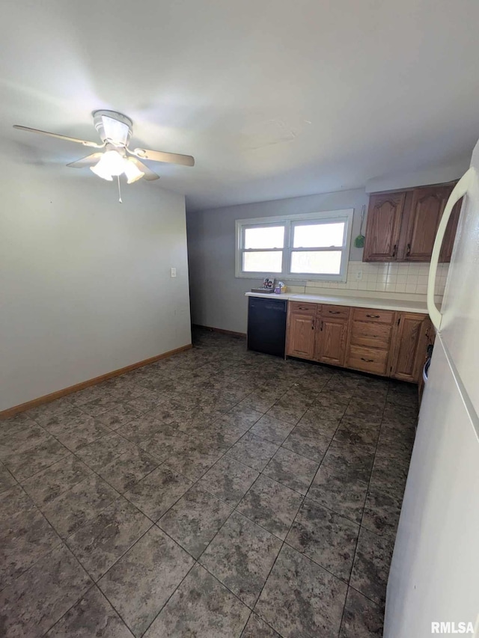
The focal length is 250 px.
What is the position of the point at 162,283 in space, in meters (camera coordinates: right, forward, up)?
(-1.10, 3.56, 0.50)

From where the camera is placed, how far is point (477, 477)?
31cm

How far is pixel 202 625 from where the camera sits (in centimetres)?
100

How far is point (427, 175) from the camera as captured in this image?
2.62 m

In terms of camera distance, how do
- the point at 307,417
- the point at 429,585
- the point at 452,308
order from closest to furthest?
the point at 429,585 → the point at 452,308 → the point at 307,417

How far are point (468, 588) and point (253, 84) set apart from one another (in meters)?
2.03

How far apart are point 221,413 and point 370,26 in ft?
8.61

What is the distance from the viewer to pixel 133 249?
3.12 meters

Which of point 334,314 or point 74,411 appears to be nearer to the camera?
point 74,411

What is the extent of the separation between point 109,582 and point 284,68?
2.65 metres

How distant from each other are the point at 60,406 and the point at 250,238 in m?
3.55

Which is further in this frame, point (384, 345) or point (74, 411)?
point (384, 345)

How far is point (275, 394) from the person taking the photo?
2.72 meters

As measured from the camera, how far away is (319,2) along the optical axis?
0.99 m

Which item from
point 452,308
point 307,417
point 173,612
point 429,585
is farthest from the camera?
point 307,417

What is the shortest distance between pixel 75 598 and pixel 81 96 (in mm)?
2640

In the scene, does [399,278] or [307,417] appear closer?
[307,417]

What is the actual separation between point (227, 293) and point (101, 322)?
2.38 metres

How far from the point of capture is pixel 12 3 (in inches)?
39.4

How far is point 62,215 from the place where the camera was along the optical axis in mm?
2459

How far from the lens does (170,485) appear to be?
63.5 inches

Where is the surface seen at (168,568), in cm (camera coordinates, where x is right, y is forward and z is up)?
(-34, 118, -118)

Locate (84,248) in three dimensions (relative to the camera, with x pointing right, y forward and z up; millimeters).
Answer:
(-1653, 2656, 749)
